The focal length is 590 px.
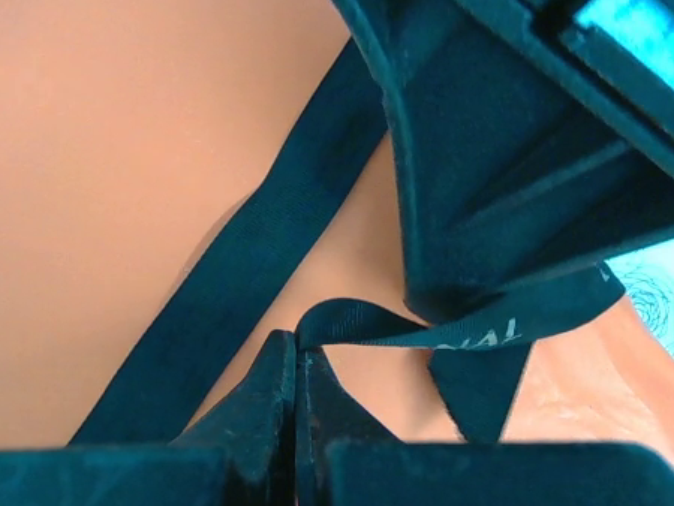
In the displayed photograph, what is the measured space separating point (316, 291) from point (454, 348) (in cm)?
4.3

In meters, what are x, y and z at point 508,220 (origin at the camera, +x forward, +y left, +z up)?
(0.134, -0.038, 0.007)

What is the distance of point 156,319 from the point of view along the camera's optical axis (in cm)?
16.4

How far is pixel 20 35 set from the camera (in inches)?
6.58

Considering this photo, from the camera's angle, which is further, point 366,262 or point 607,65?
point 366,262

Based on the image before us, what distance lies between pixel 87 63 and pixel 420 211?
0.360 feet

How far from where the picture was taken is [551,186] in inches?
4.66

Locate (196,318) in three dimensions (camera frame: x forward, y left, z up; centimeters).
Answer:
(16.6, 4.0, -1.9)

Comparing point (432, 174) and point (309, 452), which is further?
point (432, 174)

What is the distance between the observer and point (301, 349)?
132 mm

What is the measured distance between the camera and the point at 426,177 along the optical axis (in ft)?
0.42

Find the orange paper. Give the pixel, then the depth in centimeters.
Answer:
(14,183), 16.2 centimeters

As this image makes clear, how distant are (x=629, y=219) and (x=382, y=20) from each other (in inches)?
2.54

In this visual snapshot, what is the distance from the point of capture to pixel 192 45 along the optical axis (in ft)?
0.58

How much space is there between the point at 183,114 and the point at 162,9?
3.4 cm

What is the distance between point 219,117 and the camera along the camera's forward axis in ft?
0.57

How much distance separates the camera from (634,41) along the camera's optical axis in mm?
83

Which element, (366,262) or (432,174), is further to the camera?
(366,262)
